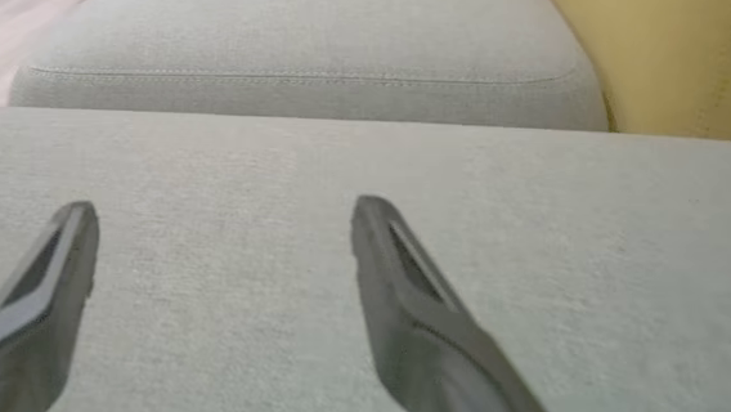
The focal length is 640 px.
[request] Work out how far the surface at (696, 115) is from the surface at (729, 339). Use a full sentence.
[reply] The distance of the surface at (696, 115) from the surface at (729, 339) is about 328 millimeters.
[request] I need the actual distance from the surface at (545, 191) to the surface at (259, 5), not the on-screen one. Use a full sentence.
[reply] As the crow flies, the surface at (545, 191) to the surface at (259, 5) is 394 millimeters.
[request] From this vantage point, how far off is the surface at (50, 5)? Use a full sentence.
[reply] The surface at (50, 5) has a depth from the camera of 1815 millimeters.
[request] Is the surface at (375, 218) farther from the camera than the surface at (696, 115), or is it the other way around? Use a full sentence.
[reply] Between the surface at (375, 218) and the surface at (696, 115), the object deeper in the scene is the surface at (696, 115).
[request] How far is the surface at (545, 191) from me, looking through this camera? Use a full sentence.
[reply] Looking through the camera, the surface at (545, 191) is about 312 millimeters away.
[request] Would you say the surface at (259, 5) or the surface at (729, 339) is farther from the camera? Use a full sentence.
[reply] Of the surface at (259, 5) and the surface at (729, 339), the one sitting further away is the surface at (259, 5).
